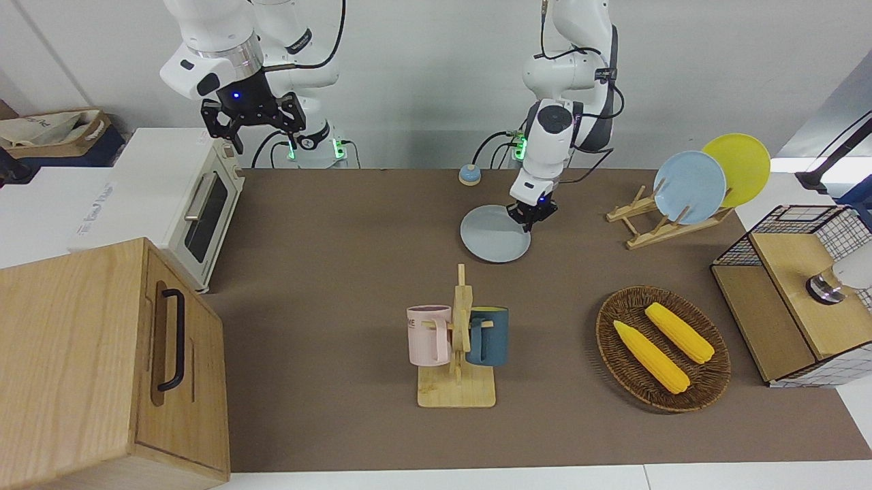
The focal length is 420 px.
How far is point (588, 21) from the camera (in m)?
0.836
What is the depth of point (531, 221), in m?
1.079
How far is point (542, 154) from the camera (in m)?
0.855
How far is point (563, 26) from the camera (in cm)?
86.2
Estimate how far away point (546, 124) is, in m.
0.821
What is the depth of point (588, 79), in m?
1.168
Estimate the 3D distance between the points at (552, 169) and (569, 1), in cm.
33.0
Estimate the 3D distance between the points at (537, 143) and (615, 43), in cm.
26.0
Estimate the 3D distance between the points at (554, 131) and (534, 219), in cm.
29.5
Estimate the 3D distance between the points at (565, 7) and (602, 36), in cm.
9.4
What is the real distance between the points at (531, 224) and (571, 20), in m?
0.466
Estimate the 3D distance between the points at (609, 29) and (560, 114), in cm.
20.6
